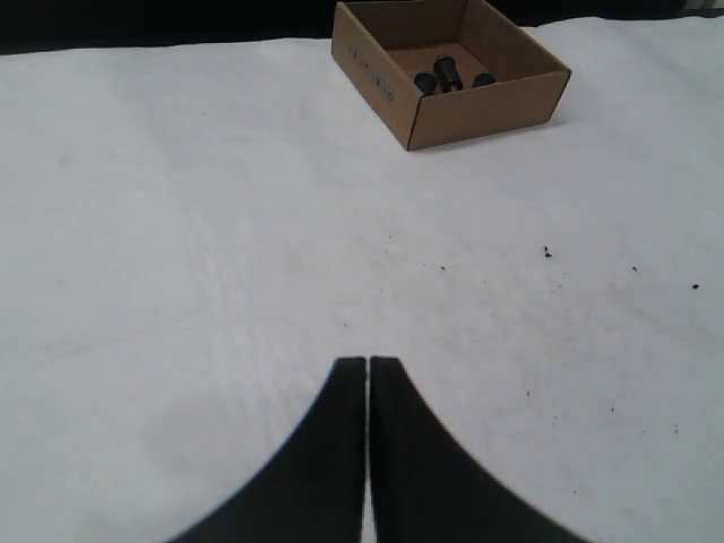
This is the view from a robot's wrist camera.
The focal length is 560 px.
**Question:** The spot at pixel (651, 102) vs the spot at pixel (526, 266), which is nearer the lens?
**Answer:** the spot at pixel (526, 266)

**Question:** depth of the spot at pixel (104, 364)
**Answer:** 27.9cm

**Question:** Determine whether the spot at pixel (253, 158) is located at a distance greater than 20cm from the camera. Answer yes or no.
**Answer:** yes

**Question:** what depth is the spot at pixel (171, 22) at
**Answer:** 51.7cm

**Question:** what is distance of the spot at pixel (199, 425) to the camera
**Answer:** 26.5cm

